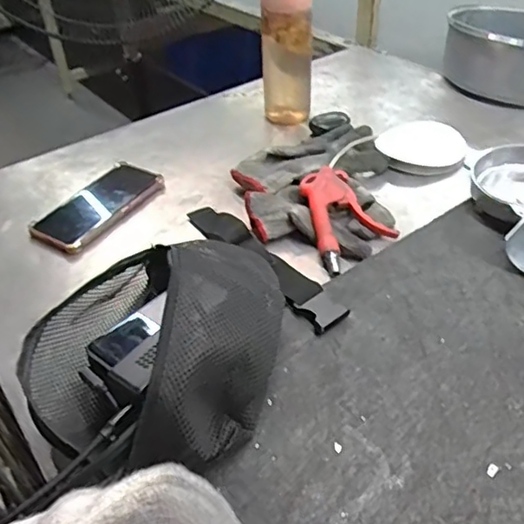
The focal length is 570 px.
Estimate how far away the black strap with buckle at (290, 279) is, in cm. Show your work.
Edge pixels: (200, 208), (335, 325)
True size parallel to the image plane ≈ 19.2 cm
Size in pixels = √((335 − 200)² + (325 − 208)²) = 179 px
Distance from the camera = focal length × true size ÷ size in pixels = 570 × 19.2 ÷ 179 = 61.1 cm
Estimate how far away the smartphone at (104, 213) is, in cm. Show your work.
Edge pixels: (47, 243), (151, 171)
True size parallel to the image plane ≈ 15.6 cm
Size in pixels = √((151 − 47)² + (243 − 171)²) = 126 px
Distance from the camera = focal length × true size ÷ size in pixels = 570 × 15.6 ÷ 126 = 70.6 cm
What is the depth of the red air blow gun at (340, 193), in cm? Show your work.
Edge pixels: (300, 180), (398, 236)
True size parallel to the image plane ≈ 12.7 cm
Size in pixels = √((398 − 300)² + (236 − 180)²) = 113 px
Distance from the camera = focal length × true size ÷ size in pixels = 570 × 12.7 ÷ 113 = 64.1 cm
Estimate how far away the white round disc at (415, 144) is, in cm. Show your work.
Edge pixels: (375, 148), (468, 148)
True size parallel to the image plane ≈ 12.5 cm
Size in pixels = 468 − 375 = 93 px
Distance from the camera = focal length × true size ÷ size in pixels = 570 × 12.5 ÷ 93 = 76.6 cm
